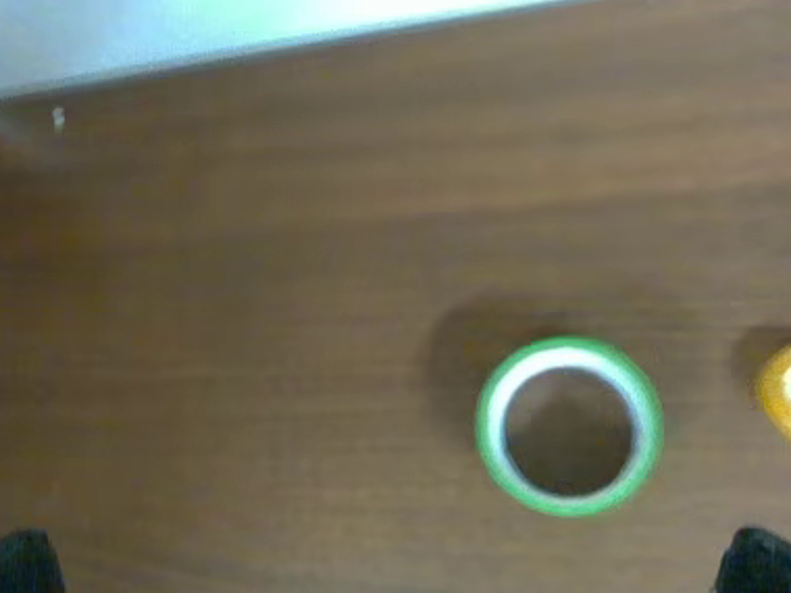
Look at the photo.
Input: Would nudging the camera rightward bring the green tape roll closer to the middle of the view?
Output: yes
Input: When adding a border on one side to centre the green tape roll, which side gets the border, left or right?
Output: right
